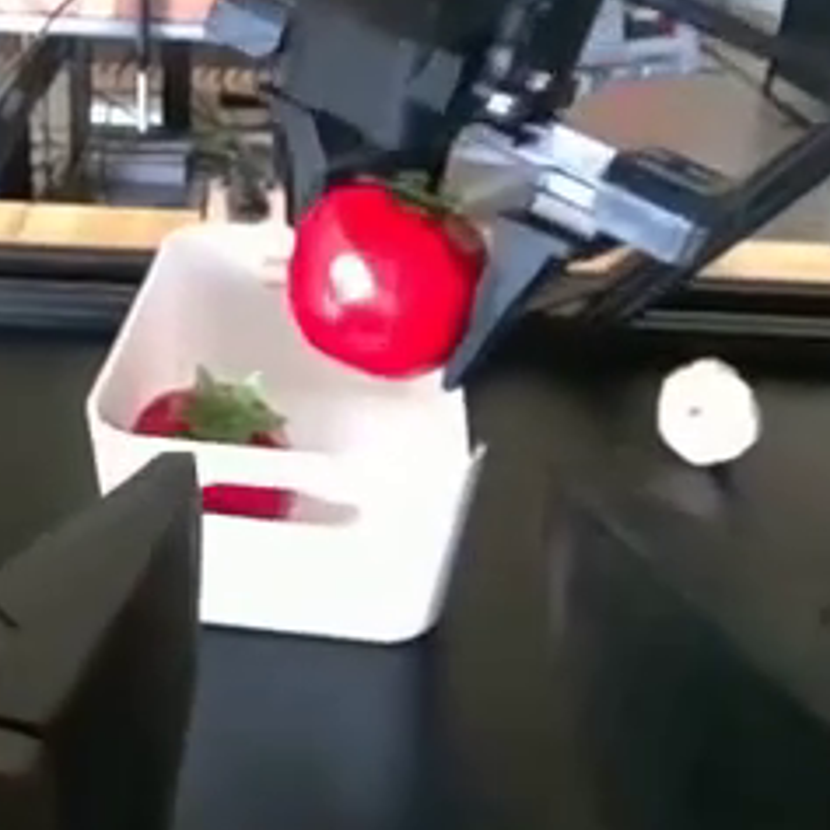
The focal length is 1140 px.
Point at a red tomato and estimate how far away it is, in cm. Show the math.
Pixel: (376, 278)
Opposite edges: (295, 238), (464, 323)
Size in pixels = sqrt((464 - 295)^2 + (323 - 238)^2) = 189 px
Physical size: about 5.9 cm
Depth = focal length * physical size / size in pixels = 1140 * 5.9 / 189 = 35.6 cm
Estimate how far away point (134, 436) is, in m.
0.42
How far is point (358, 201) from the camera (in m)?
0.36
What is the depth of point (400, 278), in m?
0.35
